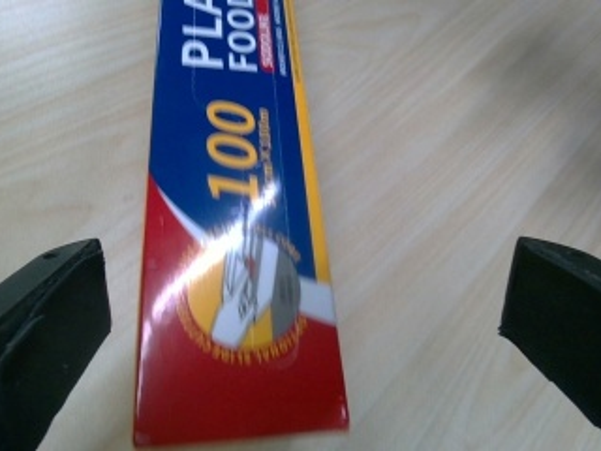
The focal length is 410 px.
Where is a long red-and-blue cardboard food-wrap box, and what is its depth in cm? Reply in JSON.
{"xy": [241, 363], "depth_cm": 12.9}
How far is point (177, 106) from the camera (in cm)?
16.8
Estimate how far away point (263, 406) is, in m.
0.126
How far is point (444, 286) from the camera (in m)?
0.187
